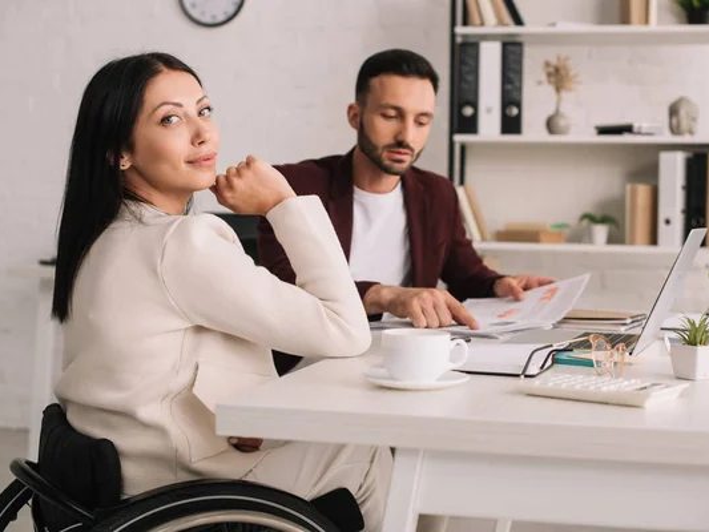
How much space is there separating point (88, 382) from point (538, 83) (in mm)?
2861

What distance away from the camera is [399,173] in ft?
8.09

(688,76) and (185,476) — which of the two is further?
(688,76)

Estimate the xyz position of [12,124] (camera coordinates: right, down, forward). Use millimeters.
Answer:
(-1421, -589, 4222)

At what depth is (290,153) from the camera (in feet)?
13.2

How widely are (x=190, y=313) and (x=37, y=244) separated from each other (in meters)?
3.18

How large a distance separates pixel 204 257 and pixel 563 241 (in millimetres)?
2560

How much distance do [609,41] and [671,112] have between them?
34 centimetres

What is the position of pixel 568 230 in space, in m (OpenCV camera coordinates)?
(0.80, -0.13, 3.81)

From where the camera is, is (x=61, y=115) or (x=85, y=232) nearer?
(x=85, y=232)

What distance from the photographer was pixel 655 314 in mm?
1443

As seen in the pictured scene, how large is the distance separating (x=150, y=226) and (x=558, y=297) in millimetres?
902

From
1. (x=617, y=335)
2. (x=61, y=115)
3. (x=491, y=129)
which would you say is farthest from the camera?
(x=61, y=115)

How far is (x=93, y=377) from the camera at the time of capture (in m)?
1.28

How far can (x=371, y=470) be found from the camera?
55.7 inches

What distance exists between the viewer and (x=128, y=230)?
130 cm

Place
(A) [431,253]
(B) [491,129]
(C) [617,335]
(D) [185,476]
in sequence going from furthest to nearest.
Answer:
(B) [491,129] > (A) [431,253] > (C) [617,335] > (D) [185,476]

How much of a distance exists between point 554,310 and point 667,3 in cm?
228

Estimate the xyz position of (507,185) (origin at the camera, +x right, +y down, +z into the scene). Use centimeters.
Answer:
(58, -31, 386)

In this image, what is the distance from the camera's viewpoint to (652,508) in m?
1.00

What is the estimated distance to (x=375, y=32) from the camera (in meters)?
3.93

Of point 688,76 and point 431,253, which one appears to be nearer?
point 431,253

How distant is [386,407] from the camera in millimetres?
1064
